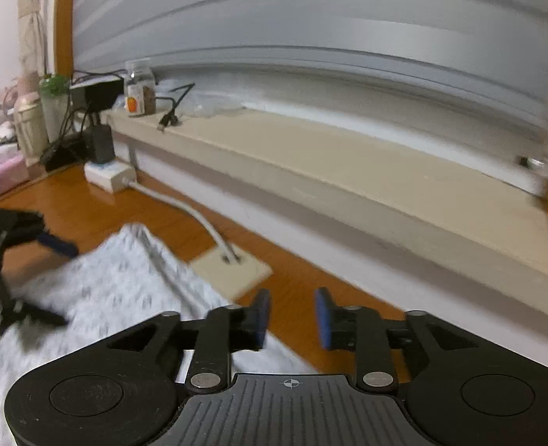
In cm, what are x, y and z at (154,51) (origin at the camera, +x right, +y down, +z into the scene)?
(-22.8, -31.7, 44.5)

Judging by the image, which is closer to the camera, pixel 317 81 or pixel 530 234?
pixel 530 234

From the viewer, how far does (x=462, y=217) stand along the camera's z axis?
0.155 metres

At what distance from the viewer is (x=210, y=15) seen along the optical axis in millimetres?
328

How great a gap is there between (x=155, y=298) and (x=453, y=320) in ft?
0.807

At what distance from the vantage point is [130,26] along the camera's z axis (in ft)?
1.567

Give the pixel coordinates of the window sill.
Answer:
(365, 166)

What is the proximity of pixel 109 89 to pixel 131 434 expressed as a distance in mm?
567

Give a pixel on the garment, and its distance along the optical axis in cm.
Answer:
(110, 288), 22.1 cm

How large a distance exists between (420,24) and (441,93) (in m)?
0.065

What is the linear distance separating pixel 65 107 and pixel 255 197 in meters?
0.633

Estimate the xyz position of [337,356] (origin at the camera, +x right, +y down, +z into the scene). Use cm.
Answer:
(4.6, 10.0, 19.8)

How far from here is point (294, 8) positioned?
0.823 ft

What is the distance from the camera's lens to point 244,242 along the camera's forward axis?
315 mm

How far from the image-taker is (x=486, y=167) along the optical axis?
21.9 cm

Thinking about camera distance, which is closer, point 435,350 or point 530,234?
point 435,350

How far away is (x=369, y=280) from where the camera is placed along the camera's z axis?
0.248 meters

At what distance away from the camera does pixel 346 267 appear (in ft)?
0.856

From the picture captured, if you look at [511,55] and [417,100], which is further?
[417,100]
